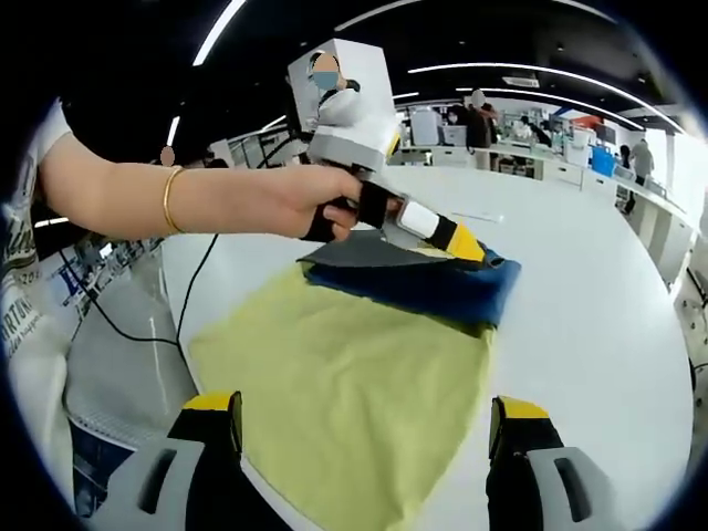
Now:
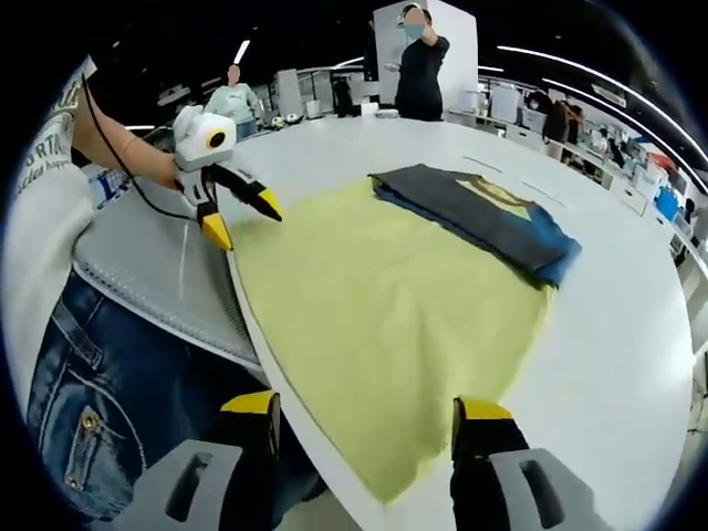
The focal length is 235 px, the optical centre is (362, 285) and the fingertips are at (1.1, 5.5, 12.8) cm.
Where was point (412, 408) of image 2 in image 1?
[372, 484]
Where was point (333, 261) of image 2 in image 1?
[278, 365]
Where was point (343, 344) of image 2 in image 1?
[302, 442]
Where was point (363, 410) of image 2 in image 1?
[331, 494]
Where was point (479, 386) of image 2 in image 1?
[429, 453]
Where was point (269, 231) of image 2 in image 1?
[219, 343]
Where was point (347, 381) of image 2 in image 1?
[313, 472]
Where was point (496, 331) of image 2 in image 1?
[437, 396]
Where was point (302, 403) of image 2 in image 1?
[282, 496]
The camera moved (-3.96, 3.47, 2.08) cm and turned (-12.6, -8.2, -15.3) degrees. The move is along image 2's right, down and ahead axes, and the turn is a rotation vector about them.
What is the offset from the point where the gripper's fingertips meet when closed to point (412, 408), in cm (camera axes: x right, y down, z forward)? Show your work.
In image 1: (372, 484)
Lens distortion: too large to triangulate
Depth by eye ≈ 13.4 cm
Right of the camera ≈ 3.2 cm
Down from the camera ≈ 7.9 cm
From the fingertips = (right, down, depth) - fingertips = (3.2, 7.9, 13.4) - (1.1, 5.5, 12.8) = (2.1, 2.4, 0.6) cm
Is that point where the fingertips would close? no
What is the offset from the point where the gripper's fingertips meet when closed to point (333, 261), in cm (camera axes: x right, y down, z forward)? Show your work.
In image 1: (278, 365)
Lens distortion: too large to triangulate
Depth by eye ≈ 23.7 cm
Right of the camera = (x - centre x) * depth / focal length = (333 - 362) * 23.7 / 235 = -2.9 cm
Down from the camera = (y - centre y) * depth / focal length = (261 - 285) * 23.7 / 235 = -2.4 cm
From the fingertips = (right, down, depth) - fingertips = (-2.9, -2.4, 23.7) - (1.1, 5.5, 12.8) = (-4.0, -7.9, 10.9) cm
Is that point where the fingertips would close? no
